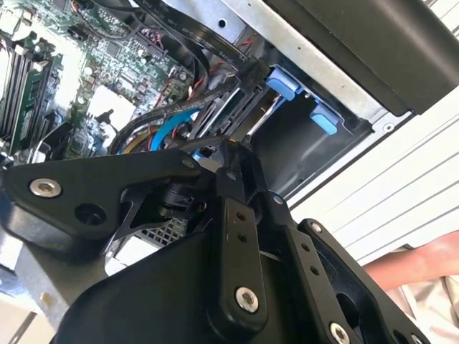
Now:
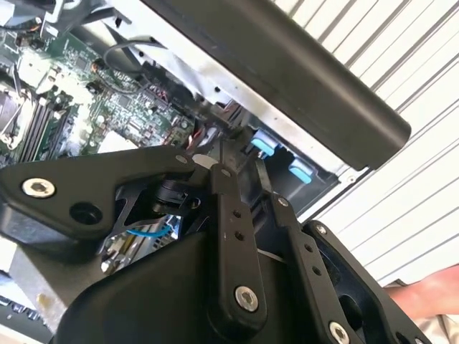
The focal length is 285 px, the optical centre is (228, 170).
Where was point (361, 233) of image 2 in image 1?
[374, 196]
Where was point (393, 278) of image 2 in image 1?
[401, 243]
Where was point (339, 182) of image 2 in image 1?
[372, 131]
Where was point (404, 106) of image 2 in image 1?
hidden
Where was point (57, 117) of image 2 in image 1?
[38, 69]
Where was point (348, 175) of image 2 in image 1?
[385, 123]
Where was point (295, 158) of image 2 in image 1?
[318, 104]
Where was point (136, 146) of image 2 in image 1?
[130, 102]
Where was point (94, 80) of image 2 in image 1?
[76, 23]
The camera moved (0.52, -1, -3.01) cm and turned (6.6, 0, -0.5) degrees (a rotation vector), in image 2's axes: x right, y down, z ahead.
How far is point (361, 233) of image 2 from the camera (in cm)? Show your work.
In image 1: (374, 196)
Lens distortion: small
Without the rotation = (374, 196) rotated by (-6.6, 0, 0.5) degrees = (376, 231)
Parallax in x = 376 - 361 = 15 px
Pixels from centre = 376 - 228 = 148 px
Depth = (focal length * move right - pixels from centre * move ahead) / parallax = (285 * 0.52 - 148 * (-3.01)) / 15 = (148.2 - (-445.48)) / 15 = 593.68 / 15 = 39.6 cm
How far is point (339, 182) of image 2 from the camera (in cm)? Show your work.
In image 1: (372, 131)
Lens distortion: small
Without the rotation = (372, 131) rotated by (-6.6, 0, 0.5) degrees = (371, 165)
Parallax in x = 371 - 339 = 32 px
Pixels from centre = 371 - 228 = 143 px
Depth = (focal length * move right - pixels from centre * move ahead) / parallax = (285 * 0.52 - 143 * (-3.01)) / 32 = (148.2 - (-430.43)) / 32 = 578.63 / 32 = 18.1 cm
